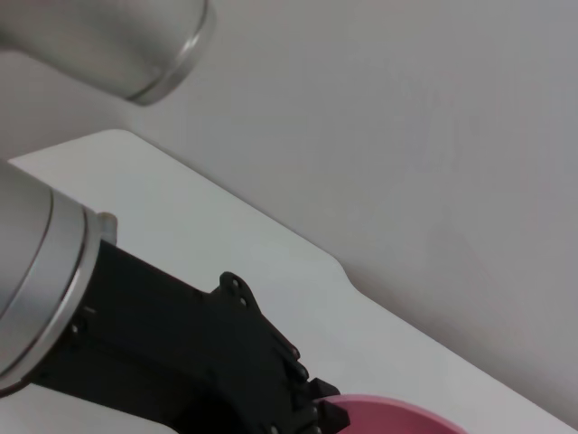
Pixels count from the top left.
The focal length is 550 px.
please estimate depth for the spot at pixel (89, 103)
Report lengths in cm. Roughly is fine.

Close to 77 centimetres.

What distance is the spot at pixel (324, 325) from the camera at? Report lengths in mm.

500 millimetres from the camera.

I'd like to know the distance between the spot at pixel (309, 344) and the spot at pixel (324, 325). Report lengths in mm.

Around 28 millimetres, point to point.

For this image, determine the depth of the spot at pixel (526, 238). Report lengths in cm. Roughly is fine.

The spot at pixel (526, 238) sits about 43 centimetres away.

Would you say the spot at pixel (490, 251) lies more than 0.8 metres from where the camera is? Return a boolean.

False

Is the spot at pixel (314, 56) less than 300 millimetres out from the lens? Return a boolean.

False

